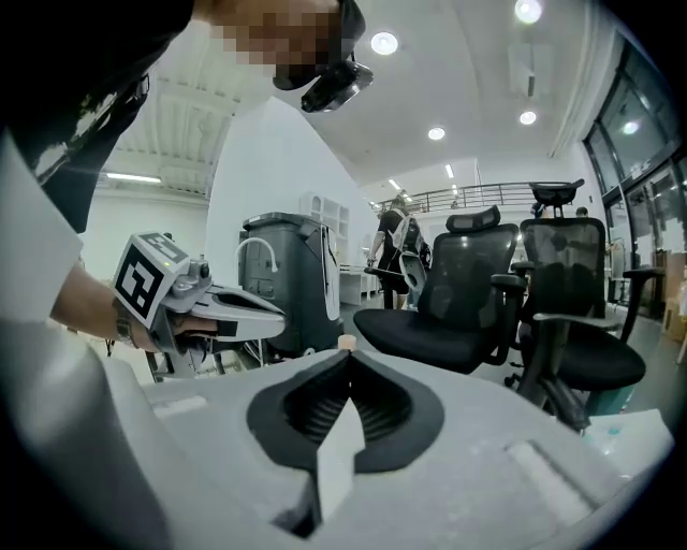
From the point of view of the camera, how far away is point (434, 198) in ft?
17.04

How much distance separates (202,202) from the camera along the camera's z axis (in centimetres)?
305.7

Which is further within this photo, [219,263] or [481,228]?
[219,263]

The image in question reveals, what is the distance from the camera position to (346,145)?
5.29m

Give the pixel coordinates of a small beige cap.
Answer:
[347,343]

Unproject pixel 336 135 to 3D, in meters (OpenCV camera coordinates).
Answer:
(-0.344, -4.816, 4.806)

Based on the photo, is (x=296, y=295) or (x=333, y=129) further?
(x=333, y=129)

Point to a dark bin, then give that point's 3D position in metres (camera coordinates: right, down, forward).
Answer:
(281, 279), at (-0.422, 0.058, 1.020)

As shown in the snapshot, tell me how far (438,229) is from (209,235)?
18.764 feet

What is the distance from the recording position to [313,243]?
3.747 feet

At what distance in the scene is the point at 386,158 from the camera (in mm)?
5604

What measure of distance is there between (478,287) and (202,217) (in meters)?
5.21

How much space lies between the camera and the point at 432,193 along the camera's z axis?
16.862ft

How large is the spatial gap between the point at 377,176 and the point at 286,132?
226.01 inches

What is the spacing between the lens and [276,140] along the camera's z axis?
196.6 cm

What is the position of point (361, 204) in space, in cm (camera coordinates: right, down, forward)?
(38.1, -168.5, 394.1)

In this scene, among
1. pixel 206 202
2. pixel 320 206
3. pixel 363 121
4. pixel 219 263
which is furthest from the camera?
pixel 363 121

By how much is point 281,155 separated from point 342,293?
249.5 cm

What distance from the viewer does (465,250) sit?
0.83 metres
